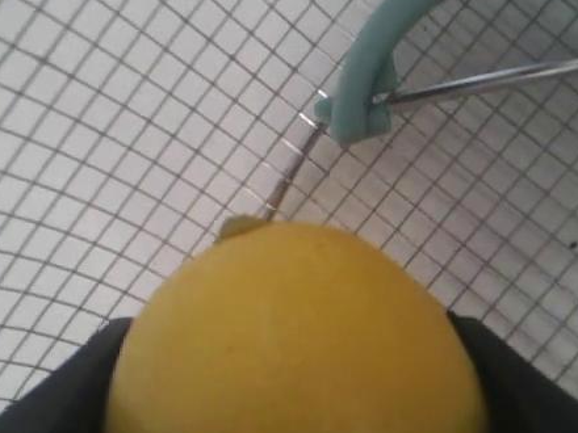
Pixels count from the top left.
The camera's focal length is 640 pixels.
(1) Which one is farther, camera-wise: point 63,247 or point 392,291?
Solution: point 63,247
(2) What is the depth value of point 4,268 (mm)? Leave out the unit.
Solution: 153
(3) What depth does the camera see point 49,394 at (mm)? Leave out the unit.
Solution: 88
